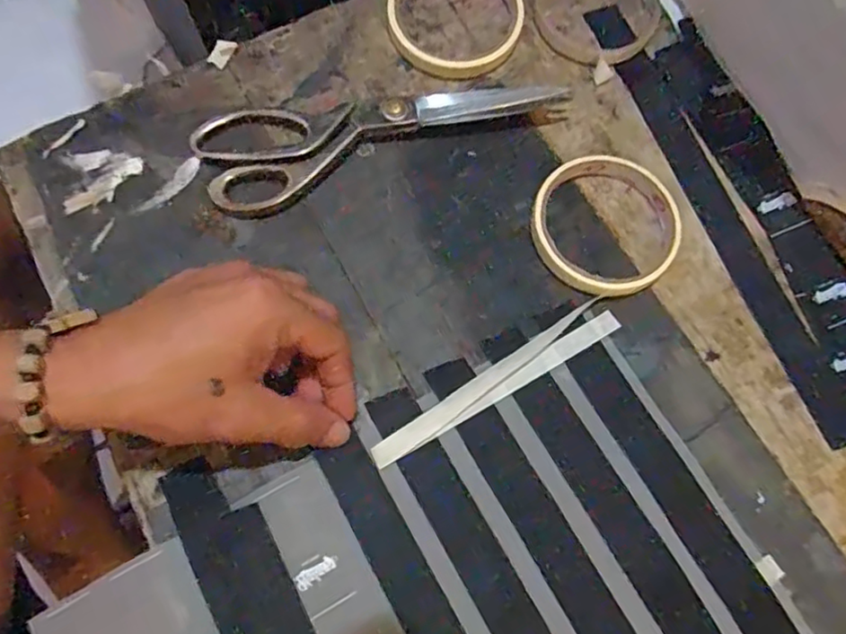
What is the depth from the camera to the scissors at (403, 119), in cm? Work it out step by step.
Edges: (223, 211), (566, 87)
Actual size parallel to the image plane ≈ 22.6 cm
Apparent size = sqrt((566 - 223)^2 + (211 - 87)^2) = 365 px
Focal length ≈ 610 px
Depth = focal length * actual size / apparent size = 610 * 22.6 / 365 = 37.8 cm
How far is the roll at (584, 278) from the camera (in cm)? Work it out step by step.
Edges: (530, 225), (682, 225)
Actual size parallel to the image plane ≈ 9.1 cm
Apparent size = 682 - 530 = 152 px
Depth = focal length * actual size / apparent size = 610 * 9.1 / 152 = 36.5 cm
